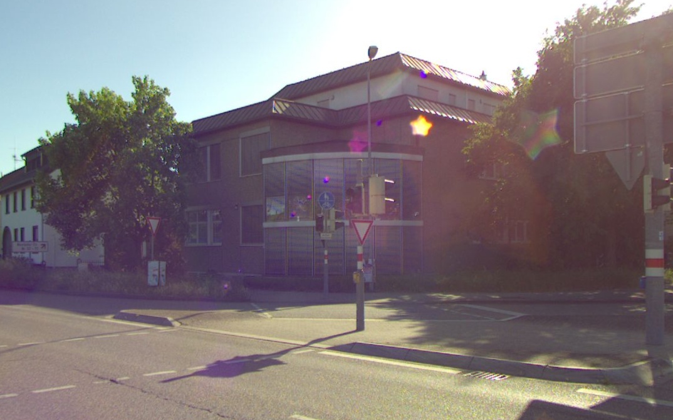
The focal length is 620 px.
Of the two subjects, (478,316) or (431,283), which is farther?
(431,283)

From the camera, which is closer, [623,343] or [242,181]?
[623,343]

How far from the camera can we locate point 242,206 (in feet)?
114

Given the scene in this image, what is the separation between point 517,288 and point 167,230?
17.8 metres

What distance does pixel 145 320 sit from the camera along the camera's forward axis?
13.0 meters

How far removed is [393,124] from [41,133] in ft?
65.7

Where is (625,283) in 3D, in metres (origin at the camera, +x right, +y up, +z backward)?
(12.09, -3.02, -28.13)

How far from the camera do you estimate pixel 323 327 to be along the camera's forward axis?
12.5 meters

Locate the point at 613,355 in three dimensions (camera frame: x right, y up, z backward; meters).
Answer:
(3.71, -1.91, -8.93)

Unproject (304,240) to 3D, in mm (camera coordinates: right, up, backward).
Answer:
(-1644, -1448, -31234)

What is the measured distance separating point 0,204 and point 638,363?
53.6 meters

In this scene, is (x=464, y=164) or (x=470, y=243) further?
(x=470, y=243)

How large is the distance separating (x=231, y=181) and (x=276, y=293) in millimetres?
14684

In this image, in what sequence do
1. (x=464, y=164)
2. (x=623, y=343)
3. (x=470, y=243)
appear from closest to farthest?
(x=623, y=343) → (x=464, y=164) → (x=470, y=243)

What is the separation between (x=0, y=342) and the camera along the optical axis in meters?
9.31

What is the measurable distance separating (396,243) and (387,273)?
20.1 ft

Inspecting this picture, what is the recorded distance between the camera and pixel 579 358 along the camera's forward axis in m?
8.56

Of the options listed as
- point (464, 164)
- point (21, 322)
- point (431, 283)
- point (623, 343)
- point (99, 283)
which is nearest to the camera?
point (623, 343)

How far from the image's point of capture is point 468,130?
37.2 m

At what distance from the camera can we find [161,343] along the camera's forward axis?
31.7ft

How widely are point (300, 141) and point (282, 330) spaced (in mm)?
23542

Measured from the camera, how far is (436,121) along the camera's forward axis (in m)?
34.9

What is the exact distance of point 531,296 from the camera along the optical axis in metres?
21.8
